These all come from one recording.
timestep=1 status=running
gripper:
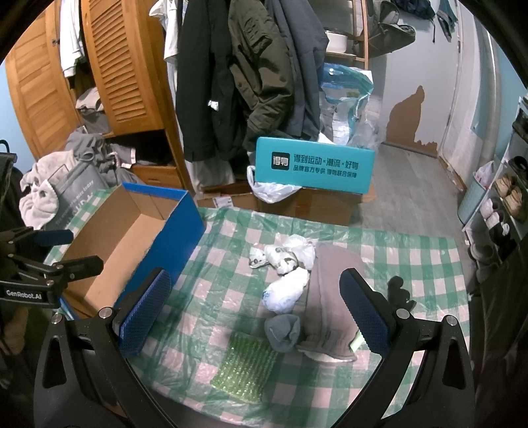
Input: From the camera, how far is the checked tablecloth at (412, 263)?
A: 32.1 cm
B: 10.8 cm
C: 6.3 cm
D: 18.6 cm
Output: A
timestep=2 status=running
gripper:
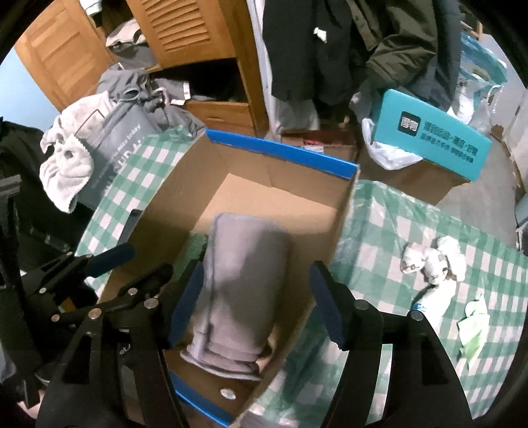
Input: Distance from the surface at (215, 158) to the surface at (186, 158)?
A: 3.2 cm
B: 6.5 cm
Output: B
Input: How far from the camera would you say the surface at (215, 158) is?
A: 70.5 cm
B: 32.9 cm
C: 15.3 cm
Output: B
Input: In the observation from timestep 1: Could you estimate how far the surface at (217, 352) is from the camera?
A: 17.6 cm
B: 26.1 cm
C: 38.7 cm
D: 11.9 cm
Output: B
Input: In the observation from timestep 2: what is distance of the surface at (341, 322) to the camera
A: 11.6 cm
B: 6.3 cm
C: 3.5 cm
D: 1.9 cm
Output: B
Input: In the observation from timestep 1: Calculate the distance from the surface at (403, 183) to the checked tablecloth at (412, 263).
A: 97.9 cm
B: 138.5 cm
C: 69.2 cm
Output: A
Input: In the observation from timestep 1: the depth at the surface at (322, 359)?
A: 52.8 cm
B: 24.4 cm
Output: B
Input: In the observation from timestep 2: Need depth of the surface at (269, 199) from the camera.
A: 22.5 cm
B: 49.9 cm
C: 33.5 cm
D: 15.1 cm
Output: C
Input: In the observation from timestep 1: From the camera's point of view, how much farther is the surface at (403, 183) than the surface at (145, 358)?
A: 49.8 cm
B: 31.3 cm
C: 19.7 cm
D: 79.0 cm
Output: D
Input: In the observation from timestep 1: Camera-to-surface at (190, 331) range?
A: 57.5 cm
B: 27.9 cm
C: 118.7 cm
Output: B
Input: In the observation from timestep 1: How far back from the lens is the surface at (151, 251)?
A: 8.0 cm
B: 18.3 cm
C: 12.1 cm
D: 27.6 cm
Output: D
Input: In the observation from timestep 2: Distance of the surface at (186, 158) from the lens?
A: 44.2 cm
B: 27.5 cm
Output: B
